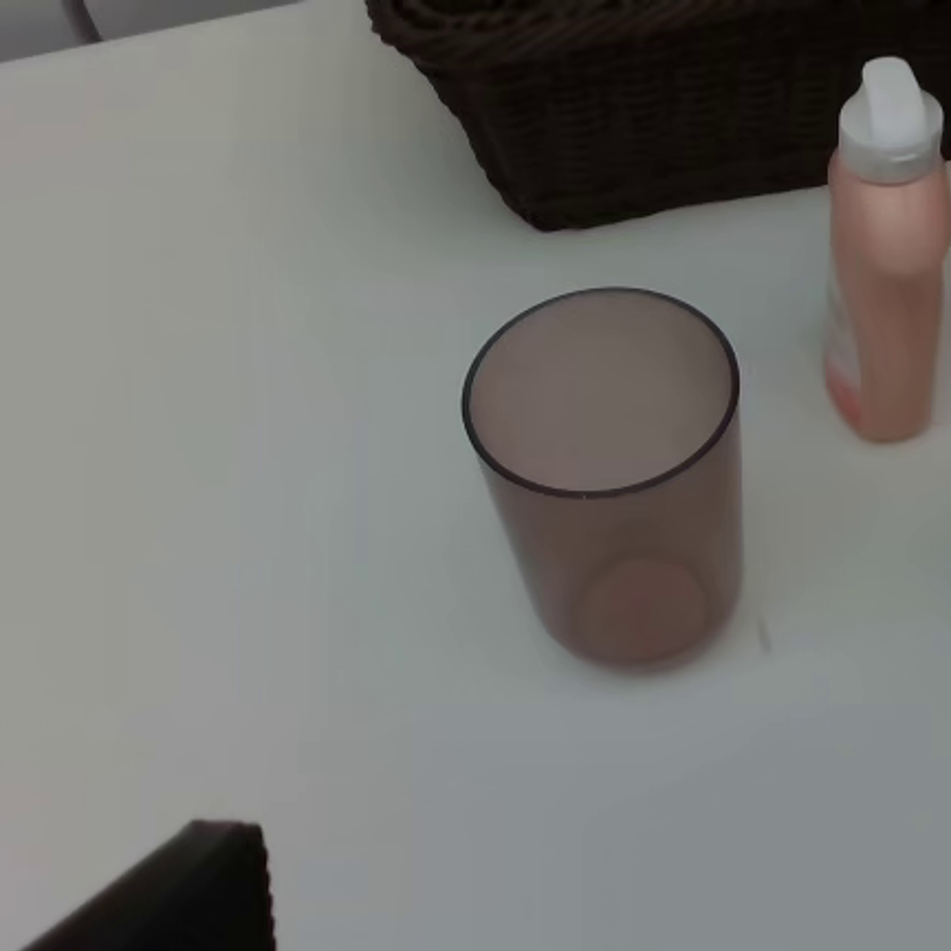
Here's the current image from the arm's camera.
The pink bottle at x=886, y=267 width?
3.3 centimeters

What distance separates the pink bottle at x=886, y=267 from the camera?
38.5 centimeters

